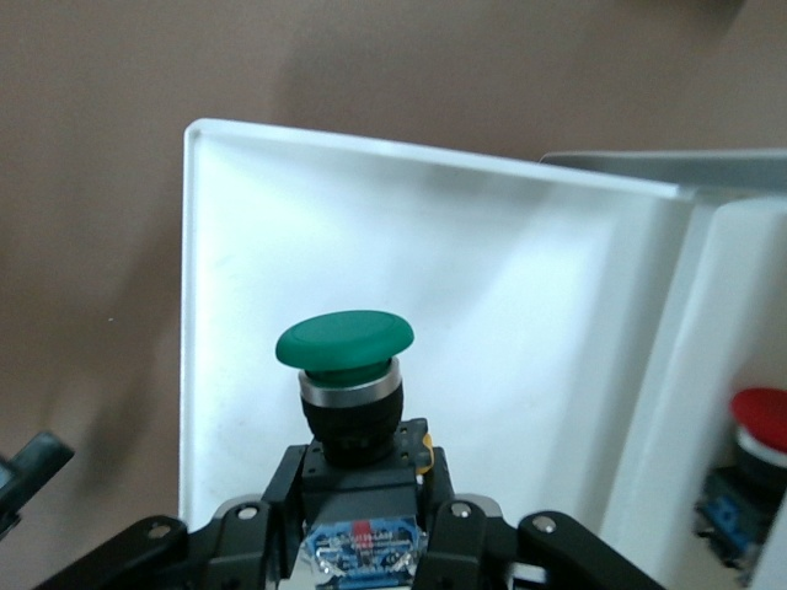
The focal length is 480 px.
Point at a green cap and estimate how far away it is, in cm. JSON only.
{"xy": [346, 349], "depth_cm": 13.2}
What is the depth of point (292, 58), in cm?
27.8
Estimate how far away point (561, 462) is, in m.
0.30
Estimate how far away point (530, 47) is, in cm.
29.1
